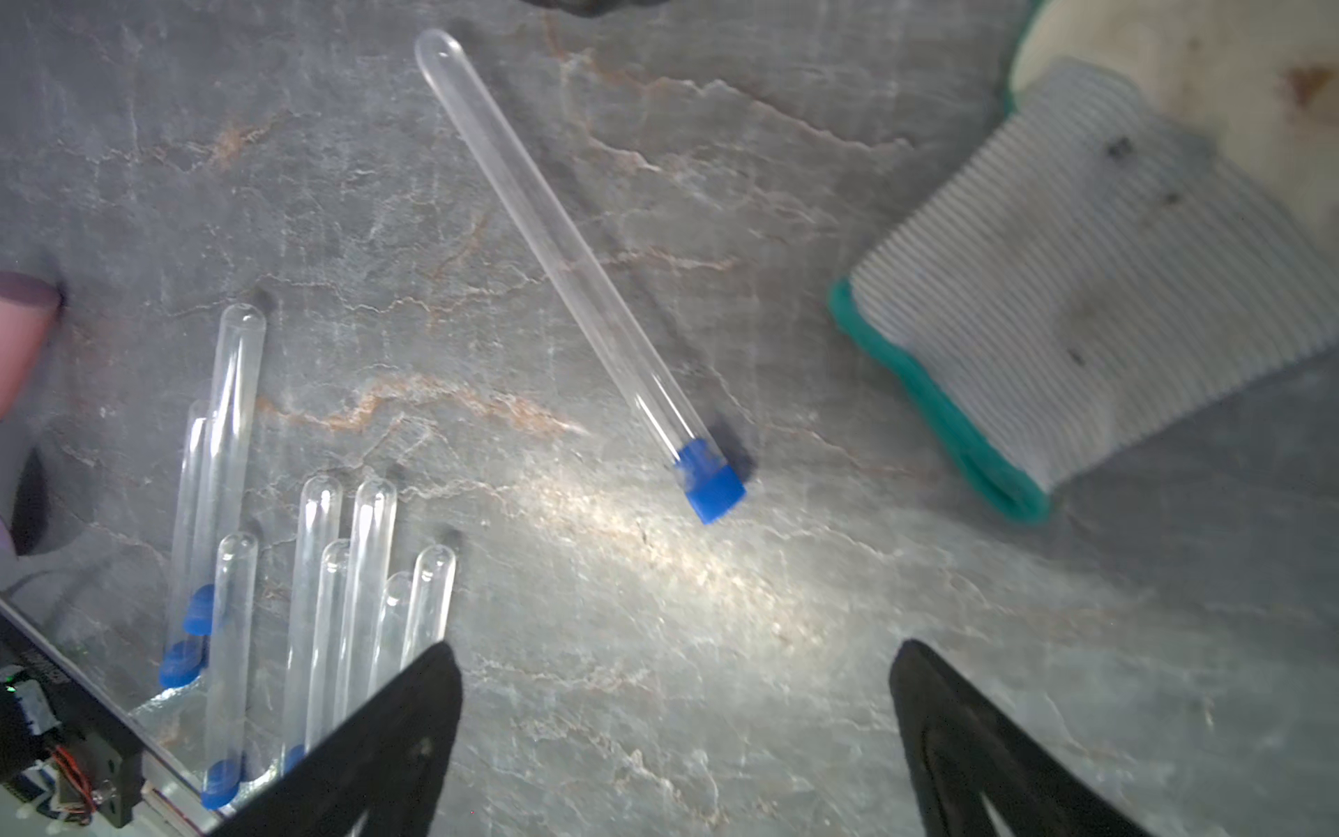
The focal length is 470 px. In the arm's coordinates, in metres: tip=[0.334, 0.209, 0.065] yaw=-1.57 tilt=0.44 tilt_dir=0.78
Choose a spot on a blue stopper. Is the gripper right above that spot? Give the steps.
Blue stopper: at (713, 489)
Spot straight below the gripper: (730, 554)
Gap right in the image ≈ -0.003 m
Gap up in the image ≈ 0.023 m
Image right, in the arm's axes = (cos(yaw), sin(yaw)) = (cos(-1.57), sin(-1.57)) = (0.001, -1.000)
Image up, in the arm's axes = (-sin(yaw), cos(yaw)) = (1.000, 0.001)
Move = gap right * image right + gap up * image up = -0.003 * (0.001, -1.000) + 0.023 * (1.000, 0.001) = (0.023, 0.003) m
New position = tip + move = (0.334, 0.209) + (0.023, 0.003) = (0.357, 0.212) m
Length of the move = sqrt(0.023^2 + 0.003^2) = 0.023 m
Lined up (within 0.02 m)? 0.023 >= 0.02, so no
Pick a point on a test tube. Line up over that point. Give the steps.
Test tube: at (239, 347)
Spot straight below the gripper: (730, 554)
Gap right in the image ≈ -0.213 m
Gap up in the image ≈ 0.056 m
Image right, in the arm's axes = (cos(yaw), sin(yaw)) = (cos(-1.57), sin(-1.57)) = (0.001, -1.000)
Image up, in the arm's axes = (-sin(yaw), cos(yaw)) = (1.000, 0.001)
Move = gap right * image right + gap up * image up = -0.213 * (0.001, -1.000) + 0.056 * (1.000, 0.001) = (0.056, 0.213) m
New position = tip + move = (0.334, 0.209) + (0.056, 0.213) = (0.390, 0.422) m
Length of the move = sqrt(0.056^2 + 0.213^2) = 0.220 m
Lined up before the move (within 0.02 m)? 0.220 >= 0.02, so no
